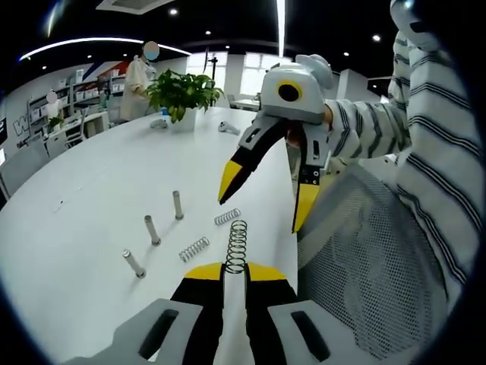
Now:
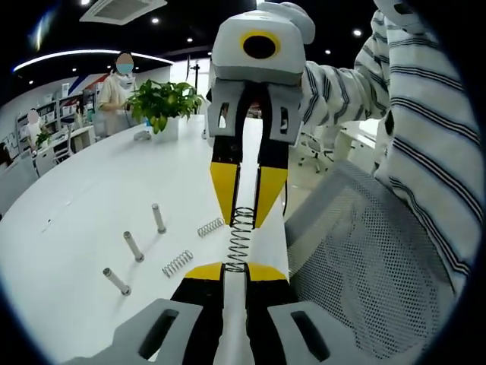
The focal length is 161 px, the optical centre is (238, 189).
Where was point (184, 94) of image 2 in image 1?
[203, 86]
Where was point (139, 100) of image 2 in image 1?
[158, 89]
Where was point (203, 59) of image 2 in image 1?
[221, 52]
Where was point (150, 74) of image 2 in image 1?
[168, 63]
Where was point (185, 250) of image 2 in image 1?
[202, 237]
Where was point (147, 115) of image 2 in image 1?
[165, 104]
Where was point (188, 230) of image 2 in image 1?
[205, 217]
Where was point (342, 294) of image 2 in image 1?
[345, 289]
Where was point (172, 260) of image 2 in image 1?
[189, 245]
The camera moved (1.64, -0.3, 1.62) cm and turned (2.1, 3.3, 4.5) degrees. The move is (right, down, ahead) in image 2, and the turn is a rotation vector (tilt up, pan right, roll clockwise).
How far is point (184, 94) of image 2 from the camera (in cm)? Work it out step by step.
In image 1: (203, 86)
Lens distortion: too large to triangulate
Depth ≈ 62.7 cm
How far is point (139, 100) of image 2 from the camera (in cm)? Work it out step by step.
In image 1: (158, 89)
Lens distortion: too large to triangulate
Depth ≈ 55.8 cm
